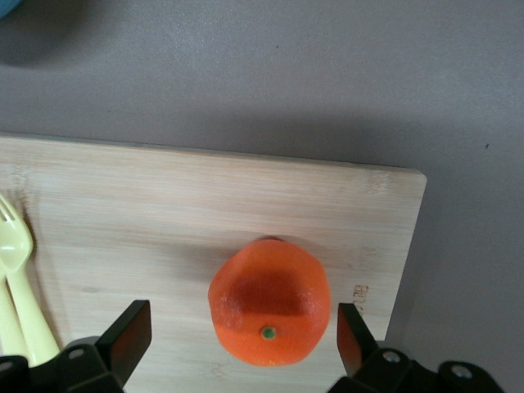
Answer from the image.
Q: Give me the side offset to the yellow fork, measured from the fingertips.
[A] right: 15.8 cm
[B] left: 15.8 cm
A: B
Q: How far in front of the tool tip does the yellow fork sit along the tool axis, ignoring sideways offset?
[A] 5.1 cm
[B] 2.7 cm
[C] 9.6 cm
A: A
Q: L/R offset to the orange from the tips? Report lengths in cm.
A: Right: 1.3 cm
